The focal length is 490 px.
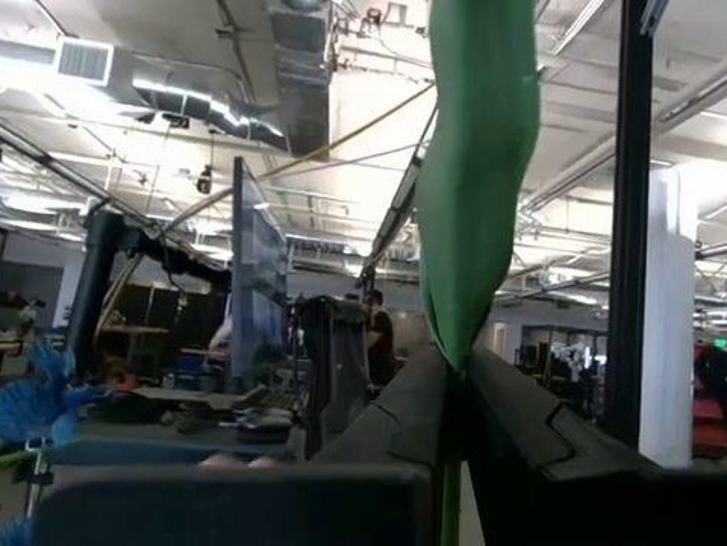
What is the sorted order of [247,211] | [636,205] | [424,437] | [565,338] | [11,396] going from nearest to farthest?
[424,437], [11,396], [636,205], [247,211], [565,338]

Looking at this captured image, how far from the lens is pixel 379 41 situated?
296.1 centimetres

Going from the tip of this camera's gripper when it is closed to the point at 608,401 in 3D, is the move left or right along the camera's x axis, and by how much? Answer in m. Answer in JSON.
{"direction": "right", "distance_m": 0.281}

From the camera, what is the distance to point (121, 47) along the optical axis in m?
3.392

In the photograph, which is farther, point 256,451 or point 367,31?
point 367,31

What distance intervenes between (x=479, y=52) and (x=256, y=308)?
1009mm

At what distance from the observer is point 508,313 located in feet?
16.907

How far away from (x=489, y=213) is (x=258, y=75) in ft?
12.450

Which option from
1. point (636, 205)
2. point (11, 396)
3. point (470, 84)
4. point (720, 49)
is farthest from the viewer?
point (720, 49)

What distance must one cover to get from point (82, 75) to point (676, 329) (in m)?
4.598

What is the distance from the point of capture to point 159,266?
3.512 ft

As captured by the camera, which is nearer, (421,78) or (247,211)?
(247,211)

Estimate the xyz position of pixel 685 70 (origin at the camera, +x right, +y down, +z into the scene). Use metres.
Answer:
(1.911, -1.205, 2.740)

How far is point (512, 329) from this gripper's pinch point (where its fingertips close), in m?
5.298

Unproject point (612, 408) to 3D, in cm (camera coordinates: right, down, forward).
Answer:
(30.3, 16.5, 56.8)

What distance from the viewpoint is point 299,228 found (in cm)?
520.3

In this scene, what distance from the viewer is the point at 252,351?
983 millimetres

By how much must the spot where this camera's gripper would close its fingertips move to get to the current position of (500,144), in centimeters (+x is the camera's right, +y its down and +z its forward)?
(0.4, -4.3, -2.3)

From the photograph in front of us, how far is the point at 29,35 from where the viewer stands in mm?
3467

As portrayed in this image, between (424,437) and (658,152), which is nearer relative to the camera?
(424,437)

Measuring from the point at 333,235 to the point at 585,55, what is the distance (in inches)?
119.63

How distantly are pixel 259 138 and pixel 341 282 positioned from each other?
1855 millimetres

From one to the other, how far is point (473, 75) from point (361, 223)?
513.1 cm

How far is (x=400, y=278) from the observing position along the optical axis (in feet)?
16.495

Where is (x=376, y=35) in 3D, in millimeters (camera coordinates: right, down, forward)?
(81, -1412, 2930)

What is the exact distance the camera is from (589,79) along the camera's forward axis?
301.2cm

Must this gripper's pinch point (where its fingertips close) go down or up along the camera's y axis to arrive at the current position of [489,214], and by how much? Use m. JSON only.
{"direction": "up", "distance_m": 0.031}
